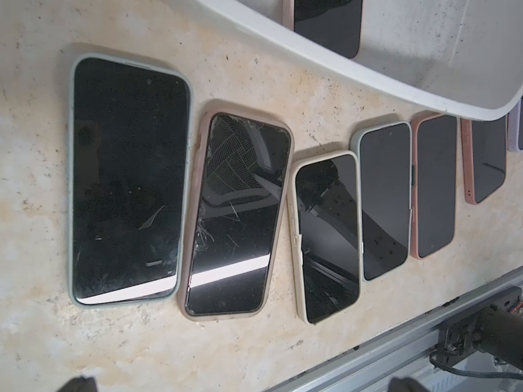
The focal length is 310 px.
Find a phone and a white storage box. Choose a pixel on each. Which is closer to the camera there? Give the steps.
Phone: pixel (130, 98), depth ≈ 19.7 cm
White storage box: pixel (459, 3), depth ≈ 30.5 cm
Comparison: 19.7 < 30.5
Closer to the camera: phone
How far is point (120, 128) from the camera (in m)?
0.20
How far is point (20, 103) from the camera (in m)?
0.18
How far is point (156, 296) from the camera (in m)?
0.23
